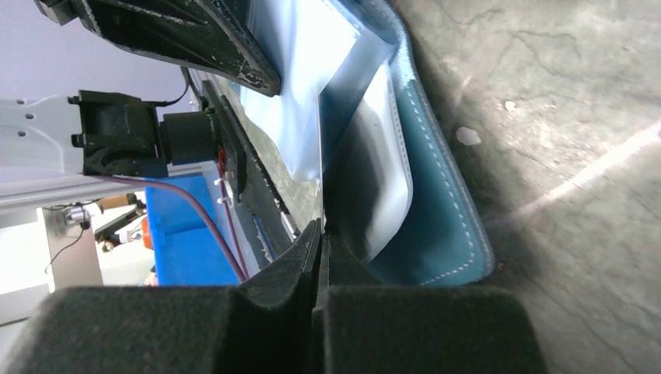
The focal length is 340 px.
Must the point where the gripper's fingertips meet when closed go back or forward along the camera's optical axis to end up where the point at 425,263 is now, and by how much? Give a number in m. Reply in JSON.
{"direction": "back", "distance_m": 0.038}

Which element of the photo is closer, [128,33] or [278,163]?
[128,33]

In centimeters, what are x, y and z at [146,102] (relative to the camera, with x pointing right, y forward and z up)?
(-21.5, 38.0, 9.4)

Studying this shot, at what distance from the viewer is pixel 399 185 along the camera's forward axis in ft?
0.354

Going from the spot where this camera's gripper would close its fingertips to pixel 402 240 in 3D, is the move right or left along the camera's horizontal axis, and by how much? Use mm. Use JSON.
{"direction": "right", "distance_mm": 29}

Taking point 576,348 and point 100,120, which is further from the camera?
point 100,120

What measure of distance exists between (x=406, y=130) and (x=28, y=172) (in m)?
0.774

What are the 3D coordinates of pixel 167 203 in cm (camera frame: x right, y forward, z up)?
(-31.3, 62.5, -3.4)

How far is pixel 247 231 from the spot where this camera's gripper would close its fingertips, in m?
0.265

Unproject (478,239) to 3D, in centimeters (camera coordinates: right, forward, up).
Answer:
(3.8, 8.9, -1.4)

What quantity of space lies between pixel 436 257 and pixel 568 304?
1.42 inches

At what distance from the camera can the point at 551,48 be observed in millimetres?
74

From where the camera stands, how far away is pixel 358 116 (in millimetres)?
129

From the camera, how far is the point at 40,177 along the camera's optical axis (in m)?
0.628

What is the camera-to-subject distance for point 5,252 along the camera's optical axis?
2.485 metres

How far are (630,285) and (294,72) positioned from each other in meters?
0.129

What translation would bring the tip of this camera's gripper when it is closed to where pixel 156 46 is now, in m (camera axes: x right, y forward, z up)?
(-0.076, 0.003, 0.082)

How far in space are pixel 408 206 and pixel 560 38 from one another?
57 millimetres

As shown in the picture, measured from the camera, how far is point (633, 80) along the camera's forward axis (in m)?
0.062

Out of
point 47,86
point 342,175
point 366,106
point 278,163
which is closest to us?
point 366,106

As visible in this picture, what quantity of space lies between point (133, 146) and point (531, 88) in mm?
372

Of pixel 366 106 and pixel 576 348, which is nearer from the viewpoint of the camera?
pixel 576 348

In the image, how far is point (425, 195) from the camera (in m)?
0.106

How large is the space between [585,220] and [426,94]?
0.058m

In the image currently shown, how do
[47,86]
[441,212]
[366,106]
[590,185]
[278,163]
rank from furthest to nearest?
1. [47,86]
2. [278,163]
3. [366,106]
4. [441,212]
5. [590,185]

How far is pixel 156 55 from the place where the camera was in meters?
0.153

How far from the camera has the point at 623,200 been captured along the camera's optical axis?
0.218 ft
